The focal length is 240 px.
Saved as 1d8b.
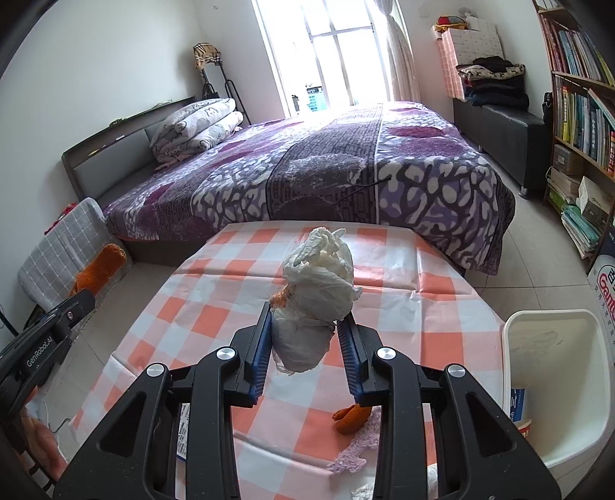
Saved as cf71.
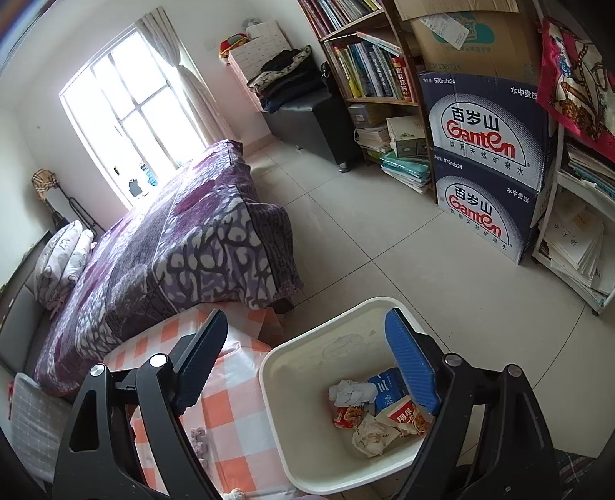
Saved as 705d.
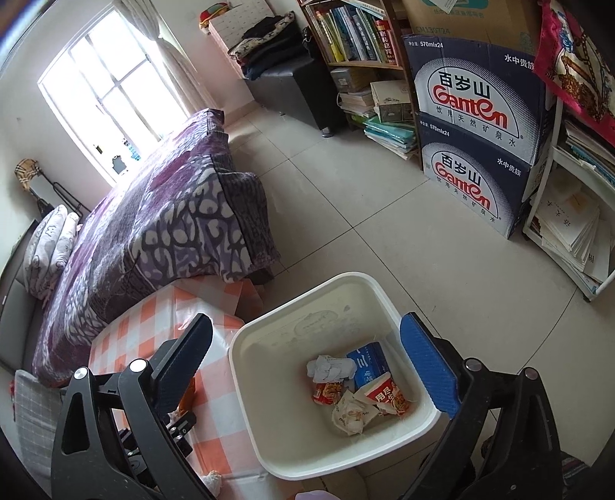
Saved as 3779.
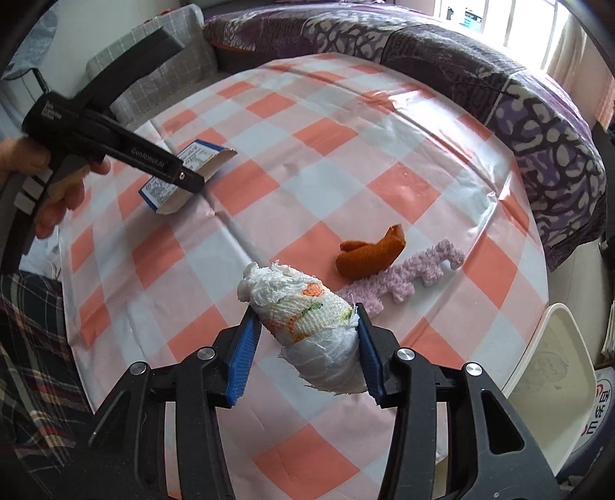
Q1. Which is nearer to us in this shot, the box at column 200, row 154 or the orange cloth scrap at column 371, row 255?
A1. The orange cloth scrap

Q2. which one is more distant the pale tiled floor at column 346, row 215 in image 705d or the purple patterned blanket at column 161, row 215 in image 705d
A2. The pale tiled floor

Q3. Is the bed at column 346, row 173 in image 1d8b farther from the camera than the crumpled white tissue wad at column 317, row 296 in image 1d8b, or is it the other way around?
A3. The bed

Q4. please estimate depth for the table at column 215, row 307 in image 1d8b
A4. 36.3 centimetres

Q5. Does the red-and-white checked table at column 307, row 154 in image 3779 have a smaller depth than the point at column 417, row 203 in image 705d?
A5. Yes

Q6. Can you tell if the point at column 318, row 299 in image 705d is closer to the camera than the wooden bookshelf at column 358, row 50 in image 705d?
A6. Yes

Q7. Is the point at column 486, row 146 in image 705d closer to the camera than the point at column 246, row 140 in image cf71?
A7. Yes

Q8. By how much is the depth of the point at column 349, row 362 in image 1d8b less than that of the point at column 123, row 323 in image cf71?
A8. 40.3 centimetres

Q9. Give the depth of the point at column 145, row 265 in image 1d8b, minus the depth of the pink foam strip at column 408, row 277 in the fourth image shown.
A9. 93.0 centimetres

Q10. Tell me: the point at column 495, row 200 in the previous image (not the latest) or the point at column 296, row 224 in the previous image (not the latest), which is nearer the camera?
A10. The point at column 495, row 200 in the previous image (not the latest)

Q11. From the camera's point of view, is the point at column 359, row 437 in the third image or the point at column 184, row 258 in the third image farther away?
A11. The point at column 184, row 258 in the third image

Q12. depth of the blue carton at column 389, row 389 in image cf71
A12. 39.9 centimetres

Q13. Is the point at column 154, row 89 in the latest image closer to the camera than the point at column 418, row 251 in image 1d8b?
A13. No

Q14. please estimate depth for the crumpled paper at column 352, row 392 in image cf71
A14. 38.5 centimetres

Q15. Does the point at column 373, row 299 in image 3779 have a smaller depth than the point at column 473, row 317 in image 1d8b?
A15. Yes

